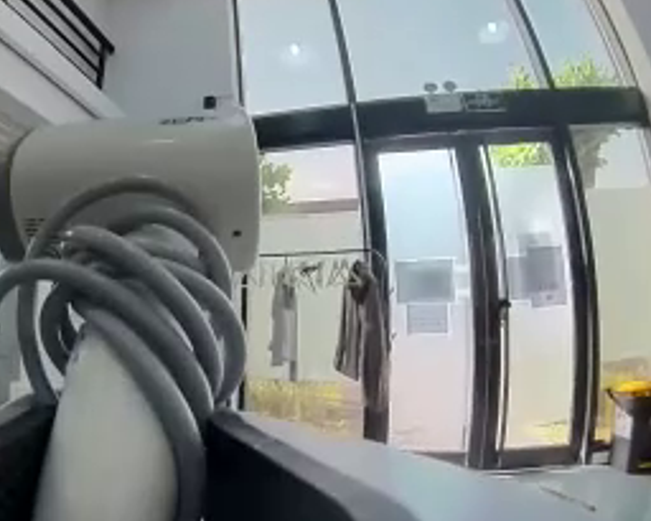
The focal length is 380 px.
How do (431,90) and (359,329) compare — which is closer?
(359,329)

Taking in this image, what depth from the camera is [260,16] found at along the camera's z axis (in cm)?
310.9

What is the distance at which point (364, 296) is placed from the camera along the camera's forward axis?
2.360 m

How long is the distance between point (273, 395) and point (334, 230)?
1.217m

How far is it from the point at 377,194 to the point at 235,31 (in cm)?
178.6

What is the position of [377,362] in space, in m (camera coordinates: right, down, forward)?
(0.304, 0.559, 2.290)

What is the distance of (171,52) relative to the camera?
2809 millimetres

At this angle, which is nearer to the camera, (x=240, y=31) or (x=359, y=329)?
(x=359, y=329)

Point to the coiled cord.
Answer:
(141,288)

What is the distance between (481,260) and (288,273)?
52.93 inches

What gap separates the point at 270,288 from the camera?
8.993ft

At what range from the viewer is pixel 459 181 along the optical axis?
9.573 ft

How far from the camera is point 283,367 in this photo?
105.87 inches

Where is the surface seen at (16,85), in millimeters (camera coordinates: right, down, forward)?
(-1608, -1007, 1512)

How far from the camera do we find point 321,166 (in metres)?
2.926

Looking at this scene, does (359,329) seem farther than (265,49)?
No

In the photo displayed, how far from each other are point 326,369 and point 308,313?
391mm

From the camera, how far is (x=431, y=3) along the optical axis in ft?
10.175
